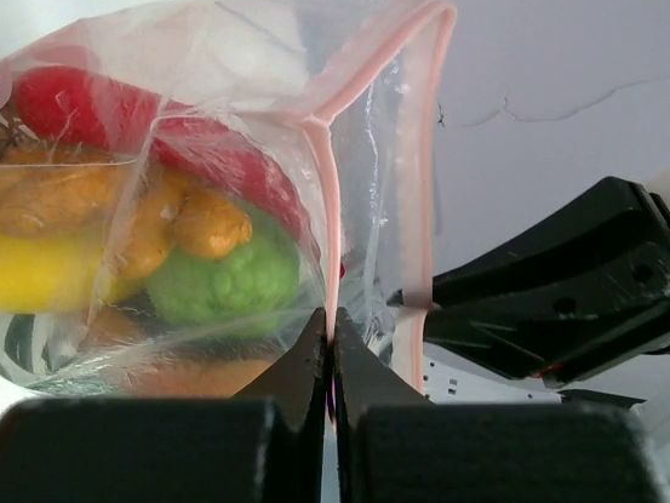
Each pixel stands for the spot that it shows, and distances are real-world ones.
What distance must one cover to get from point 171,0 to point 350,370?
0.473 meters

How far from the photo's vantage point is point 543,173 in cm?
65.1

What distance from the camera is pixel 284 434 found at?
0.042 meters

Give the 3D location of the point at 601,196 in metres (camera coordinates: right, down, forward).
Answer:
(0.122, -0.025, 0.215)

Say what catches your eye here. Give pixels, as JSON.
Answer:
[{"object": "zip-top bag", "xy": [246, 64]}]

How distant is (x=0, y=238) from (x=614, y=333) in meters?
0.264

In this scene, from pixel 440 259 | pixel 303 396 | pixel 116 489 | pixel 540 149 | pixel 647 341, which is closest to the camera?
pixel 116 489

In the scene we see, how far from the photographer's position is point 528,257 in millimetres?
220

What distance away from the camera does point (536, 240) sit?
22.3 cm

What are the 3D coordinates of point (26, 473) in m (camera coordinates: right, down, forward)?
(-0.021, 0.015, 0.031)

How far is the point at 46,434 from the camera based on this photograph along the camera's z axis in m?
0.033

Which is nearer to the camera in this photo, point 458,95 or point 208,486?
point 208,486

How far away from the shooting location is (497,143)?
26.02 inches

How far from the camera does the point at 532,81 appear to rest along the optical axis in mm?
619

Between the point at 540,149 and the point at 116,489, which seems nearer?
the point at 116,489

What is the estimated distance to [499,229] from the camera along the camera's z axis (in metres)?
0.701

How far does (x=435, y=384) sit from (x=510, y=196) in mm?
337

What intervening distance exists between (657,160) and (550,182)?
0.125m
